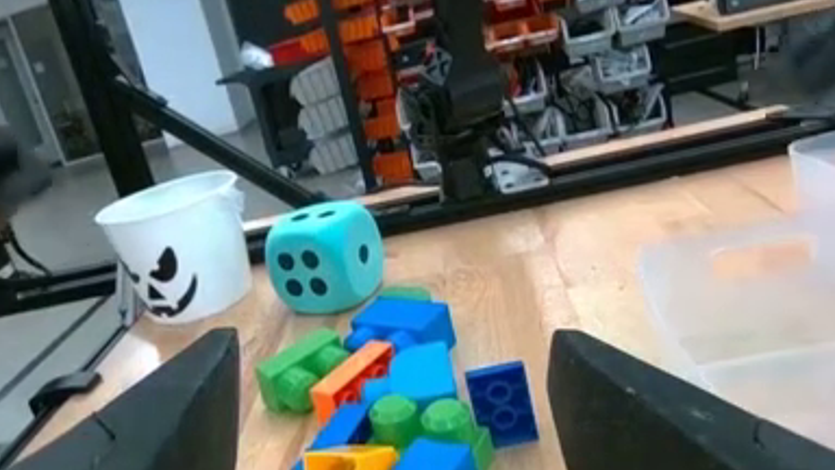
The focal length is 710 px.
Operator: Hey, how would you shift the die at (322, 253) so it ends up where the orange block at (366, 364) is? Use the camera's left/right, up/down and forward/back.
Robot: right: 3.1 centimetres / down: 6.9 centimetres / back: 14.5 centimetres
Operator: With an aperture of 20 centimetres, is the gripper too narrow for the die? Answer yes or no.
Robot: no
